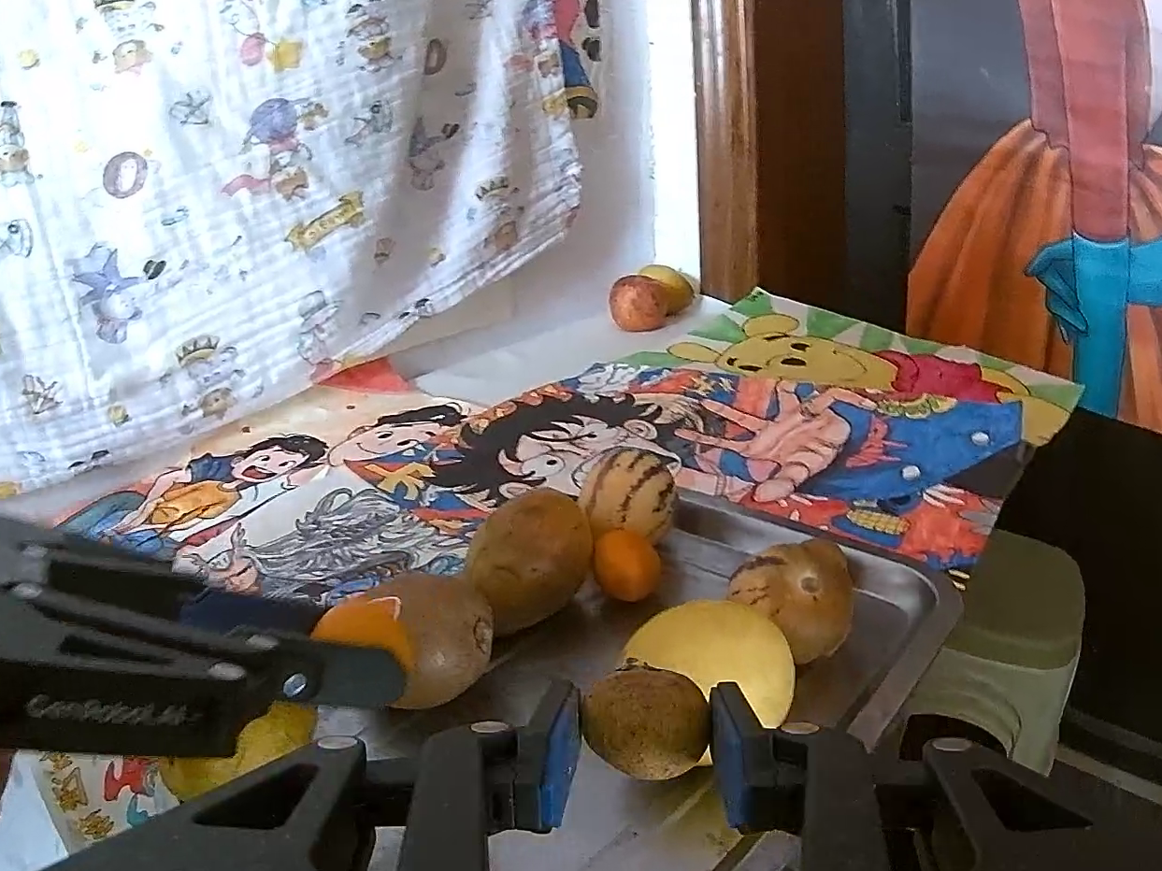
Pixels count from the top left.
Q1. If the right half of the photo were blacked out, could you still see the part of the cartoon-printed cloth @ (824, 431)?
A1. No

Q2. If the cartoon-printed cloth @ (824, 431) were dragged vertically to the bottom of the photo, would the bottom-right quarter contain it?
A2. Yes

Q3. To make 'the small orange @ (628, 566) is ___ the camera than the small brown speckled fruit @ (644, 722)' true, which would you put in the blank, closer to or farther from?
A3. Farther from

